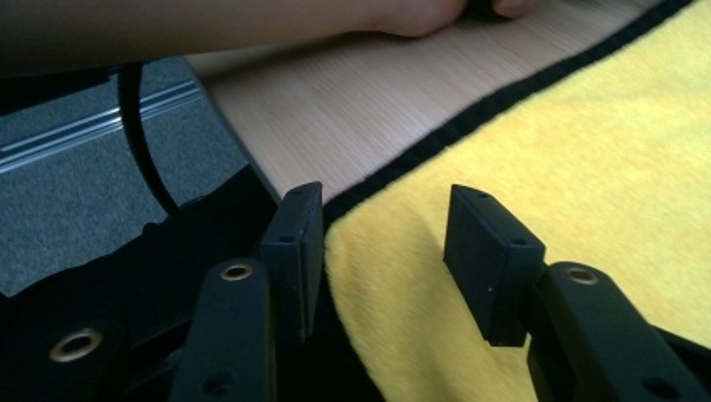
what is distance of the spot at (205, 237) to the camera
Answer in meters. The camera is 0.184 meters from the spot at (205, 237).
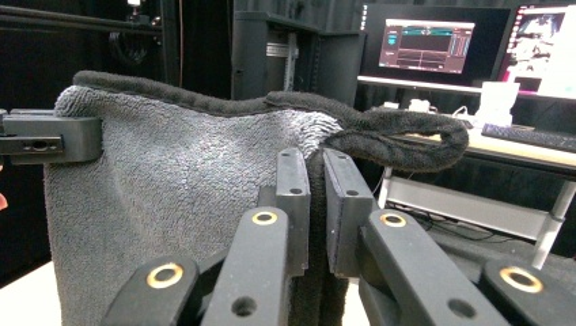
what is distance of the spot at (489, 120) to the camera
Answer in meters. The camera is 1.224 meters from the spot at (489, 120).
